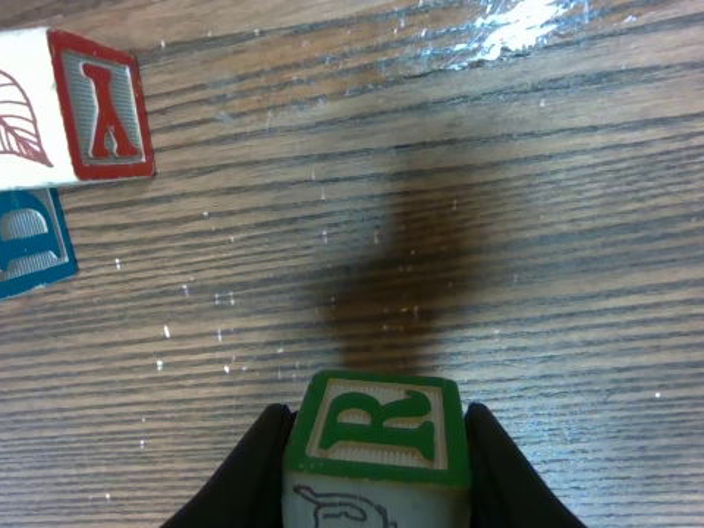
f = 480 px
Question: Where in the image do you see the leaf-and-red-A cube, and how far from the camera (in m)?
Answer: (33, 109), 0.093 meters

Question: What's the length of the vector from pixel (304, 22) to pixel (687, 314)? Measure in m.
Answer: 0.113 meters

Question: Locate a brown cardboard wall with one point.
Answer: I can't see the brown cardboard wall here.

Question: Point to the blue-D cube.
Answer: (12, 241)

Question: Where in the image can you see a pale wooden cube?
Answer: (374, 439)

